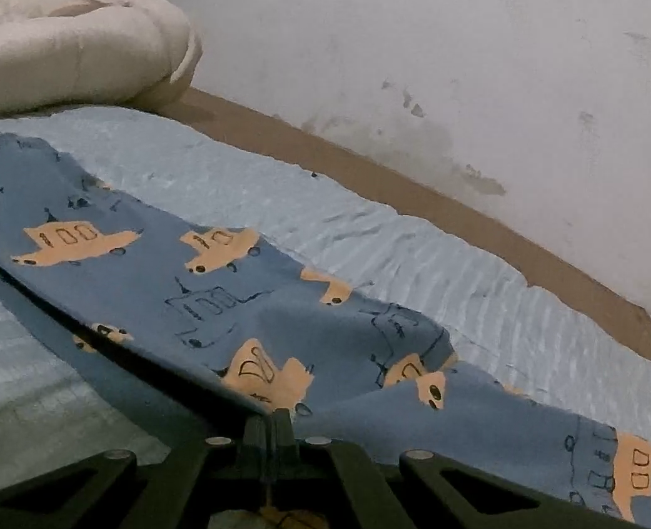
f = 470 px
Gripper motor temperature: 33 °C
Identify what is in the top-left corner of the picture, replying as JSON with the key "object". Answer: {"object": "cream-coloured soft bundle"}
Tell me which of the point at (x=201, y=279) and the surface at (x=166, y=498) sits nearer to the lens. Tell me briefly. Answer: The surface at (x=166, y=498) is closer to the camera.
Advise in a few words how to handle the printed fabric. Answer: Pinch a fold and lift gently.
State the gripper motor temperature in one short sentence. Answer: The gripper motor temperature is 33 °C.
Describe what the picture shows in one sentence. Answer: A dark gripper is at a piece of blue fabric with an orange vehicle print, lying on a pale, wrinkled sheet beside a stained white wall, with a cream-coloured soft bundle behind it.
